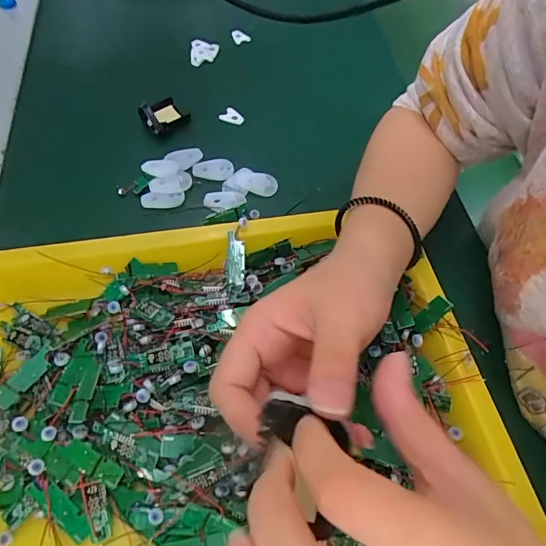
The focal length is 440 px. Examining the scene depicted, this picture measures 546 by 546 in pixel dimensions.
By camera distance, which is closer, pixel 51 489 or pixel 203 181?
pixel 51 489

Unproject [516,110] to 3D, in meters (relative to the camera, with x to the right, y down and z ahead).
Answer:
(0.139, -0.093, 0.252)

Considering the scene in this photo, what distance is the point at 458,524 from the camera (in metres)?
0.129

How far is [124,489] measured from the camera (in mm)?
242

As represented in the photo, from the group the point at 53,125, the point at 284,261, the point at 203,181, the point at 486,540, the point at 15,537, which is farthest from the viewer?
the point at 53,125

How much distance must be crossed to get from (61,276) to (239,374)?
0.593 ft

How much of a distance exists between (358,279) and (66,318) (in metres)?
0.210

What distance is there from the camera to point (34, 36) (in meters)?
0.580

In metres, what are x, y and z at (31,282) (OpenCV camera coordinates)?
(-0.168, 0.007, 0.301)

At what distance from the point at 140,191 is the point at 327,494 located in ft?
1.032

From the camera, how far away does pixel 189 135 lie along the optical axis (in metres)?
0.427

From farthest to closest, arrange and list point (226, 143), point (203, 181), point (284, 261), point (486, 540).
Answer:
point (226, 143) > point (203, 181) > point (284, 261) > point (486, 540)

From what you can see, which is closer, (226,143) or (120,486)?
(120,486)

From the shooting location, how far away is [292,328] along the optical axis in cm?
19.9

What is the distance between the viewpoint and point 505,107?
0.258m

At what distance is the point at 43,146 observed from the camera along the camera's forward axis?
686 millimetres

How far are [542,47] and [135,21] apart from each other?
568mm

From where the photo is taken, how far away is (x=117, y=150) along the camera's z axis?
0.744m

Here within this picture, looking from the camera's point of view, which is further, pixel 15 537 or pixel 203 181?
pixel 203 181

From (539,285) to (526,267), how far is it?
1.2cm

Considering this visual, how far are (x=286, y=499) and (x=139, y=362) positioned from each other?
0.171 m

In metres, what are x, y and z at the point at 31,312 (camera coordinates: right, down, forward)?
(-0.170, 0.027, 0.304)

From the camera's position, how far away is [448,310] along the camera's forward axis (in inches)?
10.95
